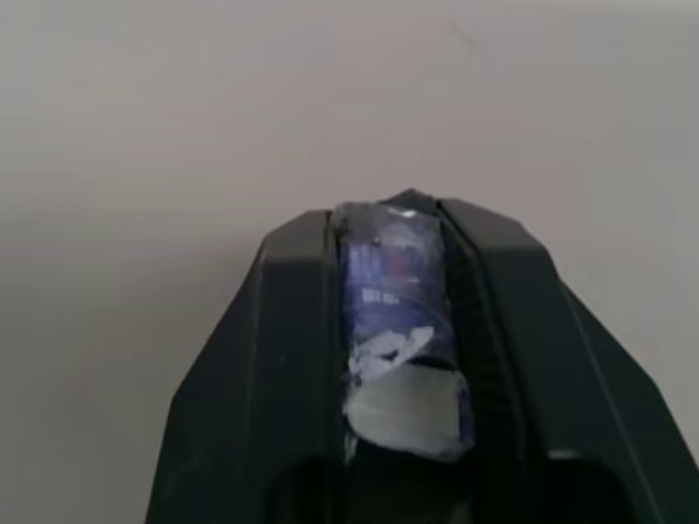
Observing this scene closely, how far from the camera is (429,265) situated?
0.079m

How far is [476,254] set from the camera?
74 millimetres

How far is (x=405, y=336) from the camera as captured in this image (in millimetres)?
70

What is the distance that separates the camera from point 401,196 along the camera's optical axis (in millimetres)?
95

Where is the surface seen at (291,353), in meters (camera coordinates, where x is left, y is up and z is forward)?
(0.005, -0.007, 0.061)

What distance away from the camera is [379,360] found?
6.8cm

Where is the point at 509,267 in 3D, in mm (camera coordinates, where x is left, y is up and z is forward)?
(-15, 0, 72)

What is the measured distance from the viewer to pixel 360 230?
84 mm

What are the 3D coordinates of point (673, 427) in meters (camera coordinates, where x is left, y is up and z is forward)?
(-0.026, -0.013, 0.063)

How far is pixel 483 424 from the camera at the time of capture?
0.064 meters

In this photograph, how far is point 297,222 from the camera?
0.284 feet

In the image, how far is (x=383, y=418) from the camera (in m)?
0.066

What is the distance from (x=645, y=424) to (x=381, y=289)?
27 mm
